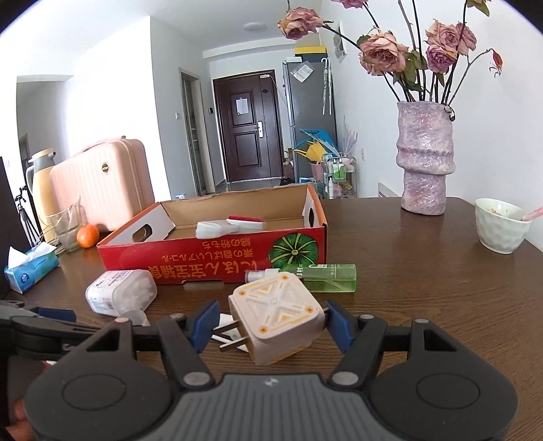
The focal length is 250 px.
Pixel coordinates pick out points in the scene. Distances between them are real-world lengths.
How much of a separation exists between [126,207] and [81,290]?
10.56 inches

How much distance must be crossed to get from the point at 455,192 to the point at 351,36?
1.529 m

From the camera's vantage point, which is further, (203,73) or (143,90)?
(203,73)

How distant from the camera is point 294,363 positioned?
0.653 ft

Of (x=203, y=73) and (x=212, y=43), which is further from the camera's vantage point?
(x=203, y=73)

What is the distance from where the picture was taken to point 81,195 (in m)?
0.521

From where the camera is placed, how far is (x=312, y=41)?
2666mm

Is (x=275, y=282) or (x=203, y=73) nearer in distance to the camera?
(x=275, y=282)

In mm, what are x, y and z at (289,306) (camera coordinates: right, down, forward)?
(8, 30, 121)

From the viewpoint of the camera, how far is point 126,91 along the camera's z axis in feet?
7.165

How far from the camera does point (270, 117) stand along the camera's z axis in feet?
13.978

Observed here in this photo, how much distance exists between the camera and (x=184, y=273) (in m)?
0.318

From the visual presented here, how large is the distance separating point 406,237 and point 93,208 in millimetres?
718

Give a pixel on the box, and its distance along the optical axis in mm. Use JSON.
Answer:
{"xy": [210, 258], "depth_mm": 303}

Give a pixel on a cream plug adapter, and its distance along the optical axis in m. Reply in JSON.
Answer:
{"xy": [277, 315], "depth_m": 0.116}

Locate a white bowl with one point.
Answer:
(501, 226)

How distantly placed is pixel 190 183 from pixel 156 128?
1076mm

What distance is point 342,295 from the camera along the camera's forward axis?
0.277 m

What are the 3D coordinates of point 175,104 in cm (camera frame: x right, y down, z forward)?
(-128.0, -186.5, 279.0)

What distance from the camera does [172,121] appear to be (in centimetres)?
276.0
